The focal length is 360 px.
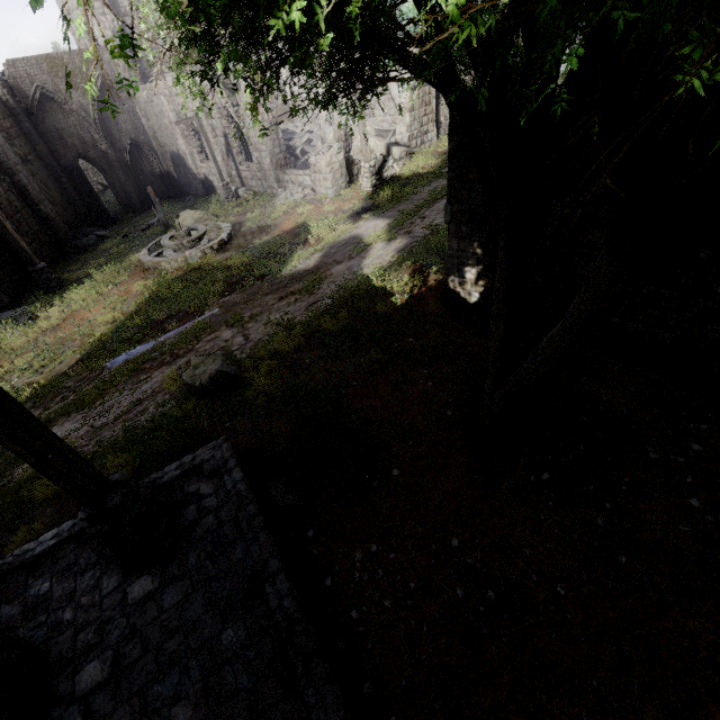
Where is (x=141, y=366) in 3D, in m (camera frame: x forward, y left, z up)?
(10.29, 6.25, -0.18)

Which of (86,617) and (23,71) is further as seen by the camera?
(23,71)

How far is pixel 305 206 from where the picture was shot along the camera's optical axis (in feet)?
58.0

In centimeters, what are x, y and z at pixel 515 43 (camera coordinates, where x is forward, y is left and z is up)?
(370, -160, 326)

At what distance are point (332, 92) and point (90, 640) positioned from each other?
794 centimetres

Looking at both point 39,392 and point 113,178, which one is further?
point 113,178

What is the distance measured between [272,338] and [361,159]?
14.9 m

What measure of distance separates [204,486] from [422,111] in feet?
77.6

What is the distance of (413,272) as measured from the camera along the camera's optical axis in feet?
37.5

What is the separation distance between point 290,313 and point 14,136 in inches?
967

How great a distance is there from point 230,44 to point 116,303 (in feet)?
48.5

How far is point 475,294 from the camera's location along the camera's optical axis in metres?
9.00

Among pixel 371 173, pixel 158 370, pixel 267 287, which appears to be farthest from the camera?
pixel 371 173

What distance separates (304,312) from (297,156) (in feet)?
70.3

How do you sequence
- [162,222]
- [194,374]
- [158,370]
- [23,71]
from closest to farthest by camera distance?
[194,374] < [158,370] < [162,222] < [23,71]

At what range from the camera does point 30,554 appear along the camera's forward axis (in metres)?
5.57

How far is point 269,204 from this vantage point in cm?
2006

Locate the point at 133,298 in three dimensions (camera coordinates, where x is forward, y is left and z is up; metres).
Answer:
(13.94, 8.78, 2.37)

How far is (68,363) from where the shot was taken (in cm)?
1129

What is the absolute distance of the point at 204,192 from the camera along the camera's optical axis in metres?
27.8

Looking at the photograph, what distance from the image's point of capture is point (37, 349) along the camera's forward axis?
1241cm

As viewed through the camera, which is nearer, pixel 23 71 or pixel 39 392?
pixel 39 392

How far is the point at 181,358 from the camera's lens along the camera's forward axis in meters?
10.2
